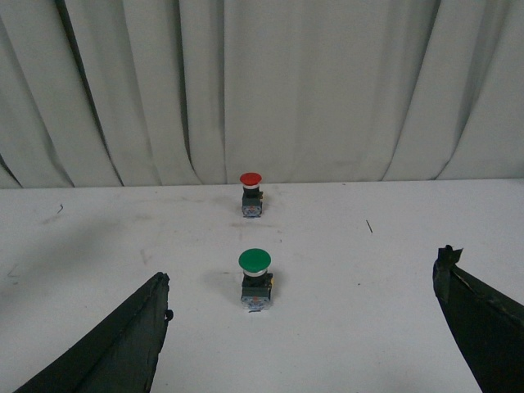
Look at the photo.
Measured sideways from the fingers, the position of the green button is 1.8 centimeters to the left.
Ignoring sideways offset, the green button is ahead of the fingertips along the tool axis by 22.2 centimeters.
